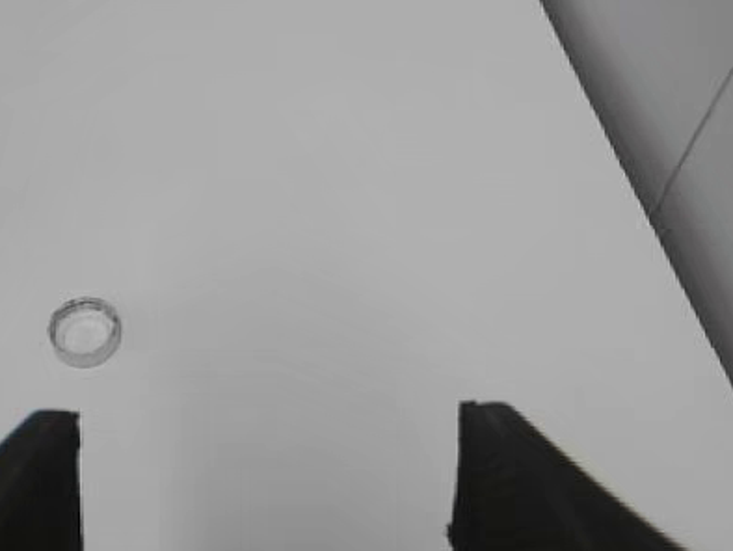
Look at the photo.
Estimate how far from the lens the surface at column 536, row 200 is.
=> ~478 millimetres
i need the depth for the surface at column 354, row 548
=> ~355 millimetres
The surface at column 361, row 470 is how far from the surface at column 536, row 200?
=> ~180 millimetres
ok so the surface at column 508, row 445 and the surface at column 583, row 337, which one is further away from the camera in this shot
=> the surface at column 583, row 337
